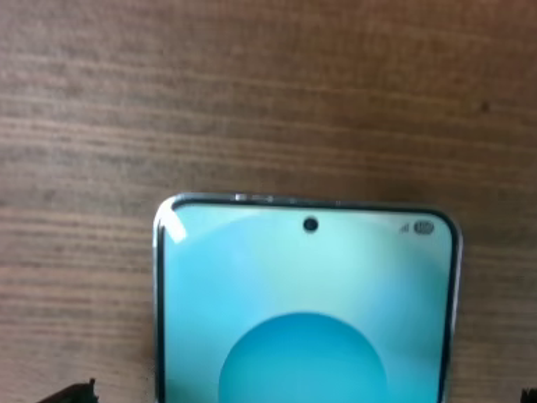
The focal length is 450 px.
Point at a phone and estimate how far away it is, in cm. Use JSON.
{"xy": [306, 285], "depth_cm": 11.0}
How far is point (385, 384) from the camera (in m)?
0.11
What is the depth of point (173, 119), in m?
0.11
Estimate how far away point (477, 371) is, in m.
0.12
